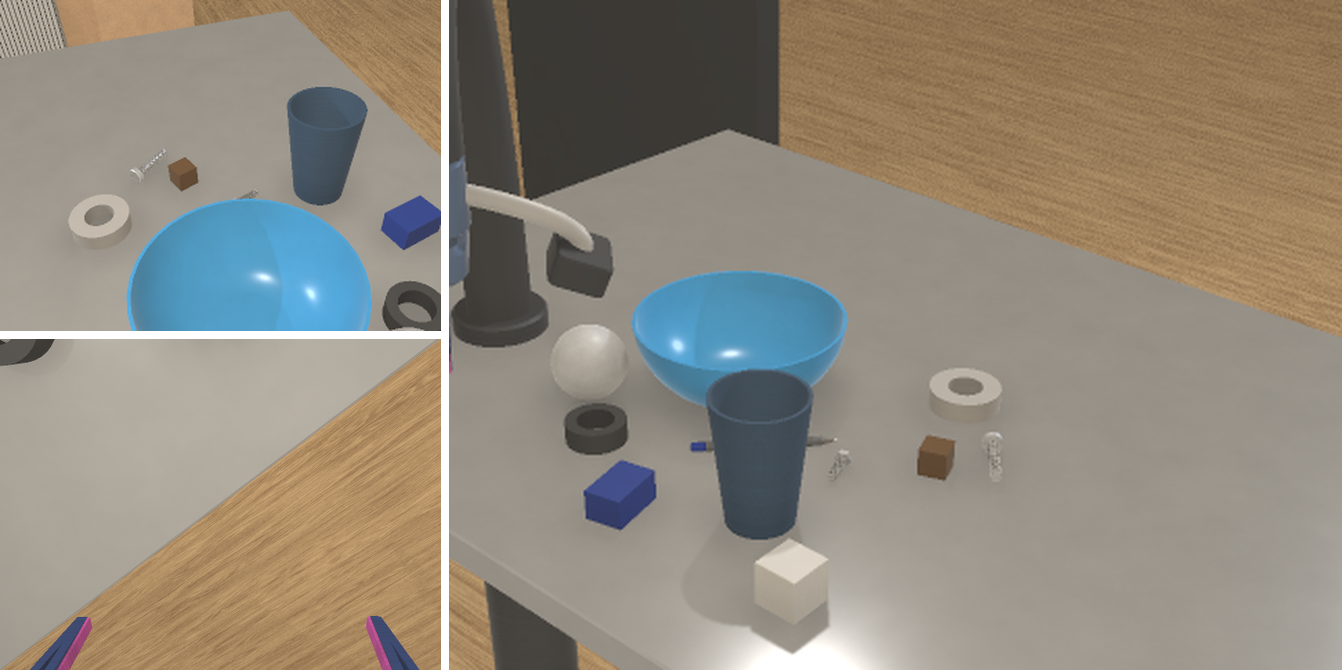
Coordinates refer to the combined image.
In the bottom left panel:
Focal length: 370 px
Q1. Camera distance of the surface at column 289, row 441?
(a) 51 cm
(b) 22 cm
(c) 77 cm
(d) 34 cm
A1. b

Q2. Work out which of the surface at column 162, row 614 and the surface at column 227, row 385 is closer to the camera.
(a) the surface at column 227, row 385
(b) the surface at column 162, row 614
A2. a

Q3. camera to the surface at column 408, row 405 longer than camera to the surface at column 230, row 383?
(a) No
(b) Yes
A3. b

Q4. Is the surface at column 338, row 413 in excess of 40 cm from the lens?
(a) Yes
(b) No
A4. b

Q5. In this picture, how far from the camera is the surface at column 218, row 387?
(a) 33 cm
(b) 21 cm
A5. b

